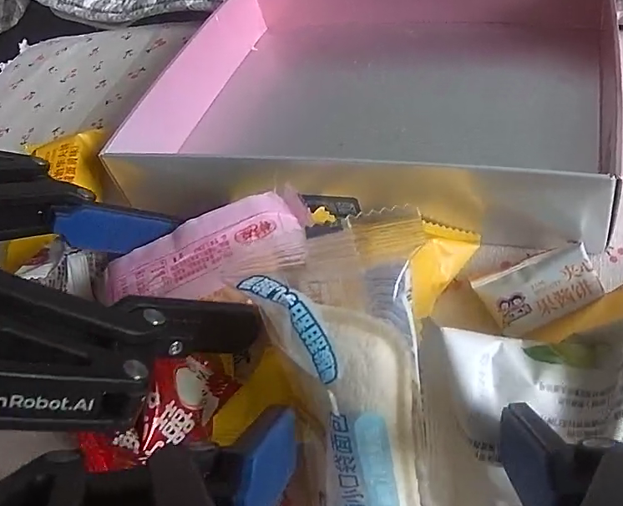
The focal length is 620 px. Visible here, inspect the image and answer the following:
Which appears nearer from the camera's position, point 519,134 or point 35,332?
point 35,332

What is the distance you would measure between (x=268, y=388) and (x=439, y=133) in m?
0.185

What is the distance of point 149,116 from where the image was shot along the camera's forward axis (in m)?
0.348

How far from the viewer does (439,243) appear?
0.795 feet

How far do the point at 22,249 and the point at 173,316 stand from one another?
18.4 centimetres

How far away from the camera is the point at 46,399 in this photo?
0.453 ft

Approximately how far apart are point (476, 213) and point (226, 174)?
4.60 inches

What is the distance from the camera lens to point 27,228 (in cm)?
21.6

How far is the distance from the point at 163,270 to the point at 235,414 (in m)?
0.064

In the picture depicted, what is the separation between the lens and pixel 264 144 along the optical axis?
0.362 meters

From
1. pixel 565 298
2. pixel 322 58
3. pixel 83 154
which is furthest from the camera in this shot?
pixel 322 58

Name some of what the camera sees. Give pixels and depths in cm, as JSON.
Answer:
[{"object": "red packet", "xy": [174, 407], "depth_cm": 22.4}, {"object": "white leaf-printed packet", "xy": [533, 374], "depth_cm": 15.6}]

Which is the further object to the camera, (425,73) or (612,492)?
(425,73)

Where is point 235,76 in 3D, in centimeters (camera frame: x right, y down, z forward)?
(-5.5, -12.3, 42.1)

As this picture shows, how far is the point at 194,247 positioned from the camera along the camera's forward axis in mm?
240

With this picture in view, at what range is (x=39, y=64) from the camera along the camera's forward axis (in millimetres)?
545

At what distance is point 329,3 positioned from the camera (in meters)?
0.421

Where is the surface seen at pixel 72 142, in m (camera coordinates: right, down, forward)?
(-0.146, -0.067, 0.353)
